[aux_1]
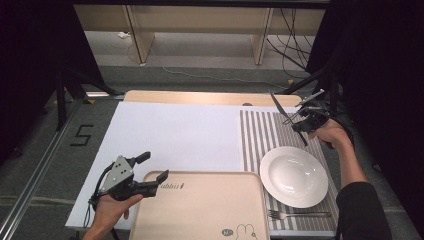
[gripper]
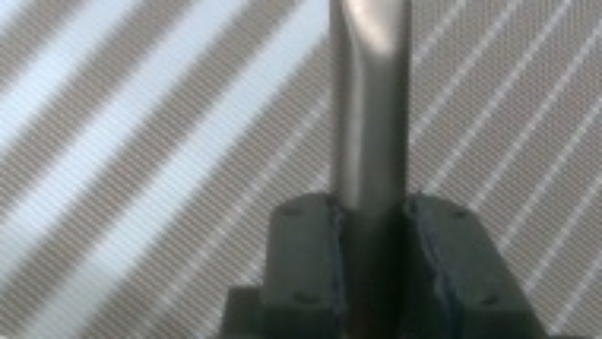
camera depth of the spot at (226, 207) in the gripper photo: 18.6cm
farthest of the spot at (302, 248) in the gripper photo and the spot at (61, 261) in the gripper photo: The spot at (61, 261) in the gripper photo
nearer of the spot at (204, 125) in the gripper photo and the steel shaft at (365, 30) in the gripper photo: The steel shaft at (365, 30) in the gripper photo
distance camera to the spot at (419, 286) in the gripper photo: 8.1cm
